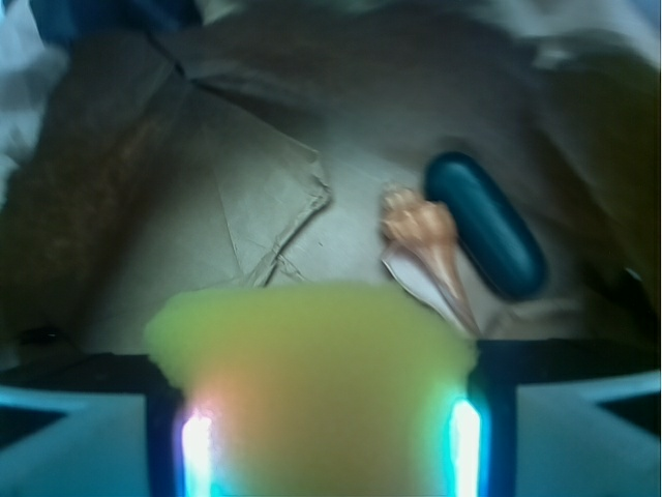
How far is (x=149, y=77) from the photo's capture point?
0.485ft

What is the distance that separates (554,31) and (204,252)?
0.16 m

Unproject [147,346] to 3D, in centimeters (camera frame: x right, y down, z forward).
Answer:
(-8.5, 4.7, 17.0)

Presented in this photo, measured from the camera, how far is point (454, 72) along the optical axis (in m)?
0.13

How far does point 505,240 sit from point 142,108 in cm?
17.4

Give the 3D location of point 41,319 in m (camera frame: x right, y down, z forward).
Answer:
(-0.145, 0.035, 0.171)

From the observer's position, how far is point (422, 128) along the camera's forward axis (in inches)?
5.94

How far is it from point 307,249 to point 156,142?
96mm

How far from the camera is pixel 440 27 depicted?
0.11 meters

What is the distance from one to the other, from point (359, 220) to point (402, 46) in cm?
7.5

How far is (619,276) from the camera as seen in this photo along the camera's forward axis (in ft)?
0.48

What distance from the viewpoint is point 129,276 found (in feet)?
0.57

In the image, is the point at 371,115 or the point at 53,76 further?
the point at 371,115

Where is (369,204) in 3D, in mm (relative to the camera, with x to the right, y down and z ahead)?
(27, -24, 166)

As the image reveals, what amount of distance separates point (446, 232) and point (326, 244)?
0.06 m

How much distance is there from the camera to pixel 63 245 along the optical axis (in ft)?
0.54

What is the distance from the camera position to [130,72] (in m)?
0.14

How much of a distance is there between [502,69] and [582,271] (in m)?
0.10

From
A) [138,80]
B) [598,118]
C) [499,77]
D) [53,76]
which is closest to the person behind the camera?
[53,76]

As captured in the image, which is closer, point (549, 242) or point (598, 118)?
point (598, 118)

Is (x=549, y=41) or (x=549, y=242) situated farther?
(x=549, y=242)

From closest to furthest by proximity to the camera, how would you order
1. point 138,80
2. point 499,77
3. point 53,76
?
point 53,76 < point 499,77 < point 138,80

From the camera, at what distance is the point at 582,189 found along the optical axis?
13.2 centimetres
